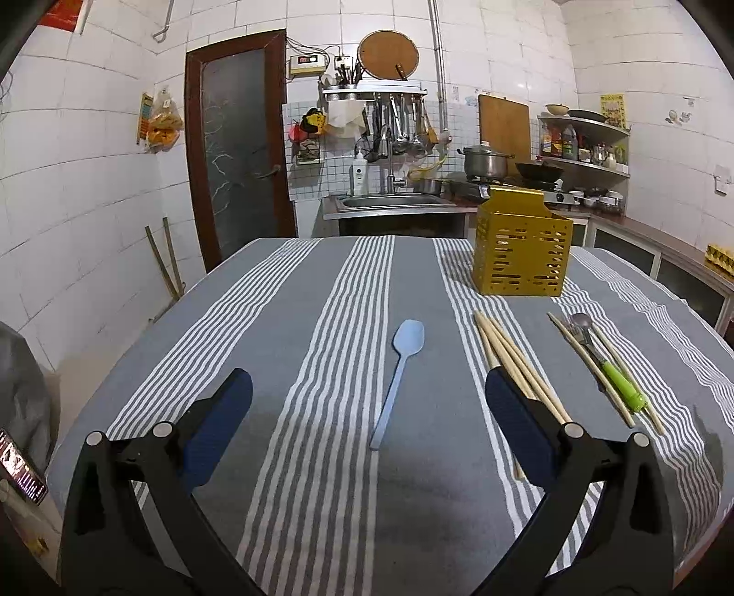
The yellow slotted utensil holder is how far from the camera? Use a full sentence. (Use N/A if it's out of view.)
Measured from the camera, the yellow slotted utensil holder is 15.0 inches away.
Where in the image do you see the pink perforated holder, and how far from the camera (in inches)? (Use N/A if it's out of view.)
N/A
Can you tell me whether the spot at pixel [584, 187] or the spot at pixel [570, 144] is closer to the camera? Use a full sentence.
Checking the spot at pixel [584, 187] against the spot at pixel [570, 144], the one with less depth is the spot at pixel [570, 144].
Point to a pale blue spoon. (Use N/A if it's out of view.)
[398, 378]
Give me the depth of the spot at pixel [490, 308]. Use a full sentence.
The distance between the lens and the spot at pixel [490, 308] is 14.7 inches.
